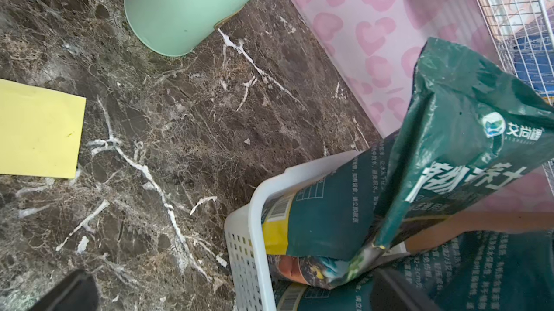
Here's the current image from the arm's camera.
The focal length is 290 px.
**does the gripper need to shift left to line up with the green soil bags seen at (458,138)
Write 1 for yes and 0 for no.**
0

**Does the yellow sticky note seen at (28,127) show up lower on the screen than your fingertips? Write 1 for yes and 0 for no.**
0.

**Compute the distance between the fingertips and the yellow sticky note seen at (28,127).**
The gap is 10.1 inches.

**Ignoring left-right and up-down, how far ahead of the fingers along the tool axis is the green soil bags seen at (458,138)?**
I'd say 3.9 inches.

